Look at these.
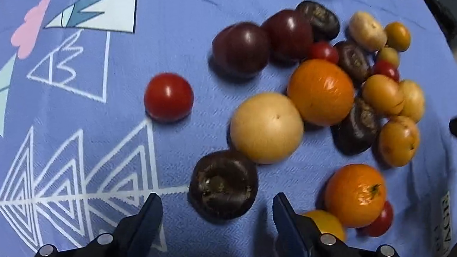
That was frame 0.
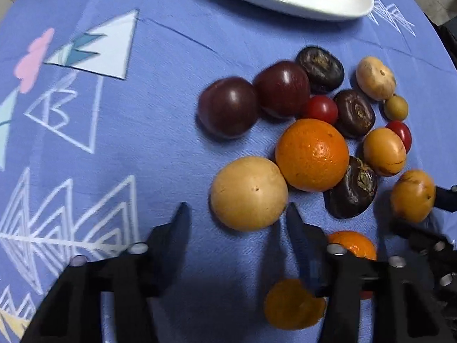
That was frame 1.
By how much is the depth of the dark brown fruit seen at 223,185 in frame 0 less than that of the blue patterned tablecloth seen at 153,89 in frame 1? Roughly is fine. 31mm
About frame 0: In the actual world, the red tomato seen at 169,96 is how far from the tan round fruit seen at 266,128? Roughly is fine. about 58mm
